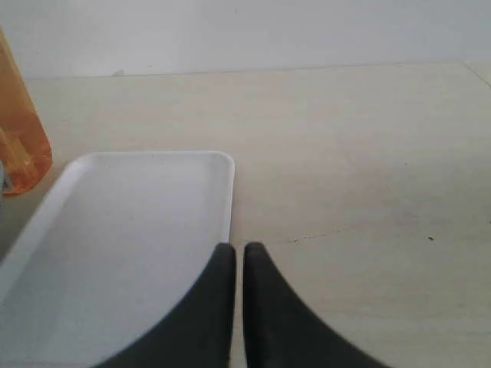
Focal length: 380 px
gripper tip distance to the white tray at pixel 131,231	265 millimeters
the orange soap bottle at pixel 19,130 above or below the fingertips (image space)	Above
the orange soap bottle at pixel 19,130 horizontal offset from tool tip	Left: 235 millimeters
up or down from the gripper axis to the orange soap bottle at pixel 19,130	Down
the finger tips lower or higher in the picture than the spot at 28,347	Higher
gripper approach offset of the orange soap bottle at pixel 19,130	295 millimeters
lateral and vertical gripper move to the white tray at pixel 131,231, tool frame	Left: 105 millimeters and down: 110 millimeters
